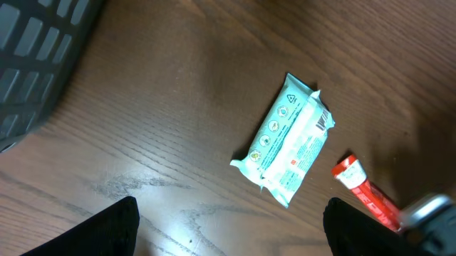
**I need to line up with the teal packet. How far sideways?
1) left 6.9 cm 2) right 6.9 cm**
2

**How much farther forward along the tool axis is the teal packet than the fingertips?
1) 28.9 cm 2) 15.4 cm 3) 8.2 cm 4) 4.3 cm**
2

